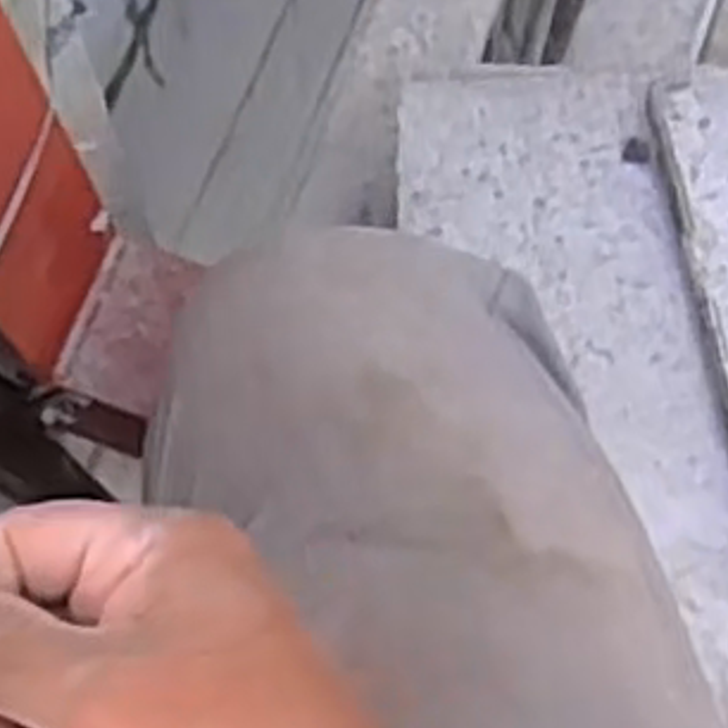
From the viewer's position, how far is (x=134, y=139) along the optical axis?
4.024 ft

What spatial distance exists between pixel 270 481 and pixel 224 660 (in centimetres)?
25.2

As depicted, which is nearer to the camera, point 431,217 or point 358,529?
point 358,529

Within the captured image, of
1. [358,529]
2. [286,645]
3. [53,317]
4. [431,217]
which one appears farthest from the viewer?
[53,317]

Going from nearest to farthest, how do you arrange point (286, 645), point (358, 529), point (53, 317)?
1. point (286, 645)
2. point (358, 529)
3. point (53, 317)

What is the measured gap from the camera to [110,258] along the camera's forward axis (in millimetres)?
953

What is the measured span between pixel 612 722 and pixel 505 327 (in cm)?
20.2

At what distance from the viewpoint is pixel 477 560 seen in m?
0.54

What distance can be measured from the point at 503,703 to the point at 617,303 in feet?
1.02

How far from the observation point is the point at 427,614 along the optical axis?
0.53 meters

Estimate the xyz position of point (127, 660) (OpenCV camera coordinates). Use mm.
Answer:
(-50, 62, 323)

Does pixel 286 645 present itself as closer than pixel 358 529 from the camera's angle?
Yes

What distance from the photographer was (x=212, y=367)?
0.63m

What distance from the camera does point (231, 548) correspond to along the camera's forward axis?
357 millimetres

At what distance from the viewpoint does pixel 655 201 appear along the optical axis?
2.606ft

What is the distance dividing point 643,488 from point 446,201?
180 millimetres

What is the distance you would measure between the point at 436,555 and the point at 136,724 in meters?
0.24

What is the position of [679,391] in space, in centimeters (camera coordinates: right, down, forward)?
(15.7, 1.4, 76.9)

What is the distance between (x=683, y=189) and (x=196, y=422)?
30.5 cm

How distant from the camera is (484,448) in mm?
577

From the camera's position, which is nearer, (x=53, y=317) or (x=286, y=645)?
(x=286, y=645)

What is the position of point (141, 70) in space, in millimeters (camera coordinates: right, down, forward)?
(-172, -227, 1204)

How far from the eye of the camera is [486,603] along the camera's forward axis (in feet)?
1.76
